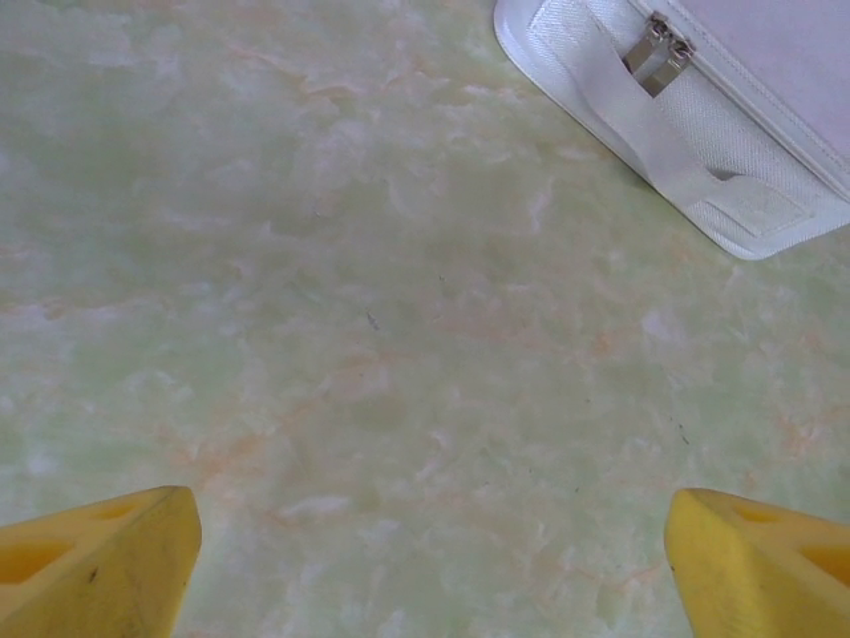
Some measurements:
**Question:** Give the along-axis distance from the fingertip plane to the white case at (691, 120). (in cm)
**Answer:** about 23.1 cm

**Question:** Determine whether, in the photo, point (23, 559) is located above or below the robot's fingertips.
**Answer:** below

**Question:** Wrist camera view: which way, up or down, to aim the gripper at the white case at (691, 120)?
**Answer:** up

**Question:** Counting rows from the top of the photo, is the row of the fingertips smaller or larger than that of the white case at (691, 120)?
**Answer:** larger

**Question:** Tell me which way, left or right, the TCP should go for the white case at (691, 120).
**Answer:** right

